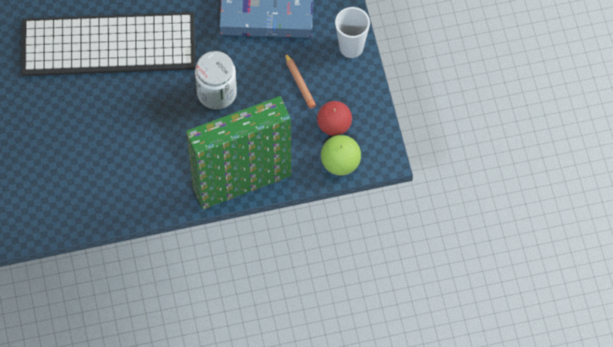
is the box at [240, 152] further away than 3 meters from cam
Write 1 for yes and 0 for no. 1
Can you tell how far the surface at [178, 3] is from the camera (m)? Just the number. 4.38
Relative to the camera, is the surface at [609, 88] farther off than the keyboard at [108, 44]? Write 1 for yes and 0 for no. 1
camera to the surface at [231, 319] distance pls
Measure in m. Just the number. 4.73
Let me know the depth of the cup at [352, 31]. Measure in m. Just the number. 4.32
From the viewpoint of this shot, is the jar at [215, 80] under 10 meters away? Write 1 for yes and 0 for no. 1
